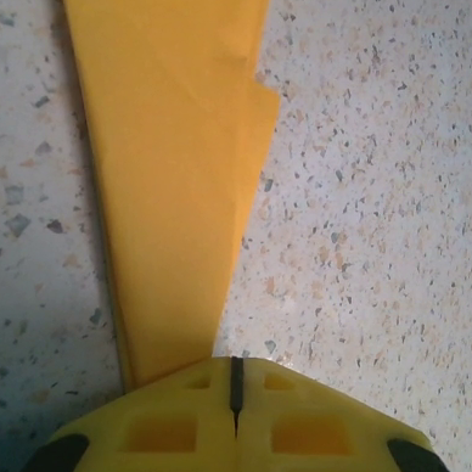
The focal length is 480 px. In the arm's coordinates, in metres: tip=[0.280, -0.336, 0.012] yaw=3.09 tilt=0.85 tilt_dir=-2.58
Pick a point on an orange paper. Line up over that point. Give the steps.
Orange paper: at (169, 140)
Going straight down, the gripper lands at: (219, 378)
Gap right in the picture: about -0.016 m
Gap up in the picture: about 0.047 m
Picture right, in the arm's axes = (cos(yaw), sin(yaw)) = (cos(3.09), sin(3.09)) = (-0.999, 0.052)
Picture up, in the arm's axes = (-sin(yaw), cos(yaw)) = (-0.052, -0.999)
Move = gap right * picture right + gap up * picture up = -0.016 * (-0.999, 0.052) + 0.047 * (-0.052, -0.999) = (0.014, -0.048) m
Target = tip + move = (0.280, -0.336) + (0.014, -0.048) = (0.294, -0.384) m
Length of the move = sqrt(0.014^2 + (-0.048)^2) = 0.050 m
Lined up already (within 0.02 m)? 0.050 >= 0.02, so no
